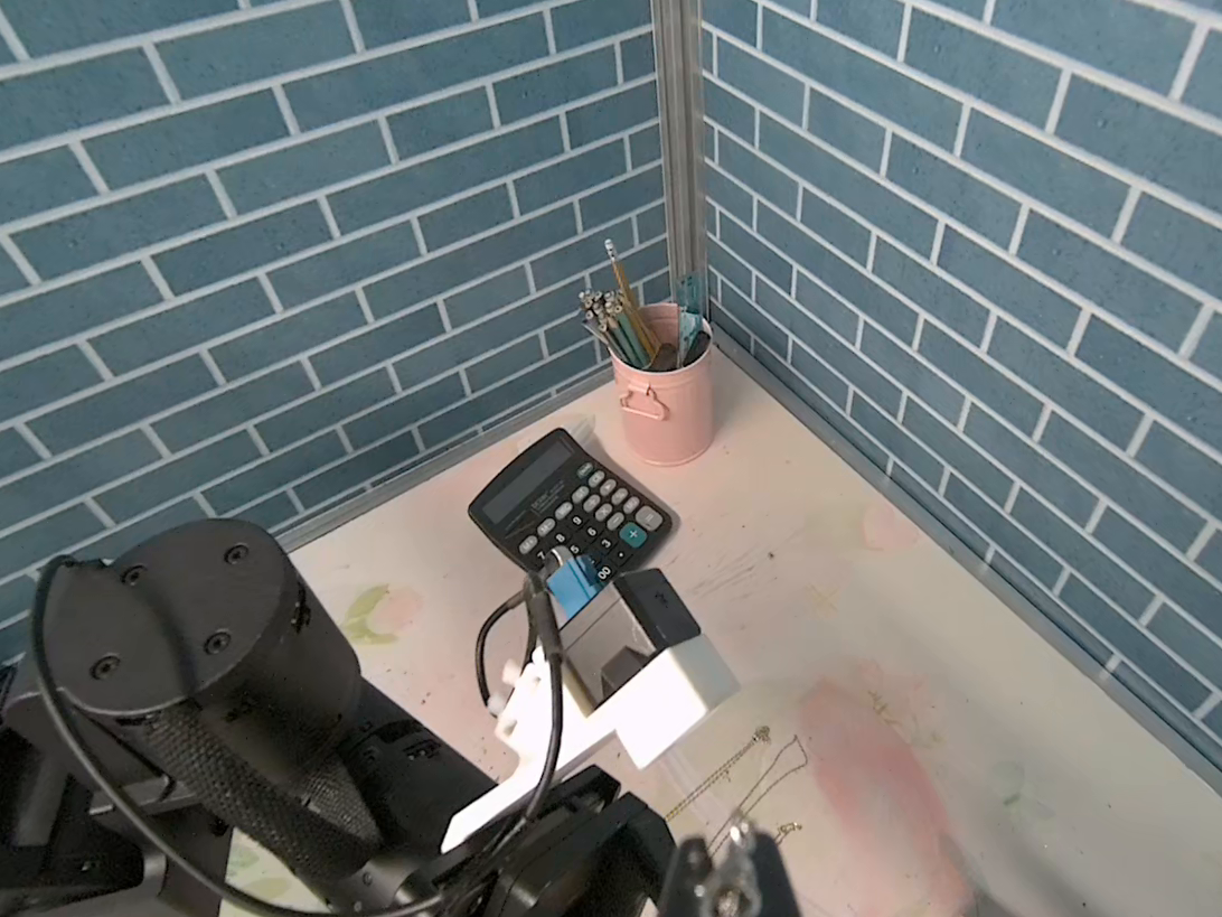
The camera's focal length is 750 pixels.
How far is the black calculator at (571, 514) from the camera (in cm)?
65.6
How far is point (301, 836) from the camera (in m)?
0.239
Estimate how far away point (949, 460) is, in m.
0.664
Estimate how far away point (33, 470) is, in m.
0.574
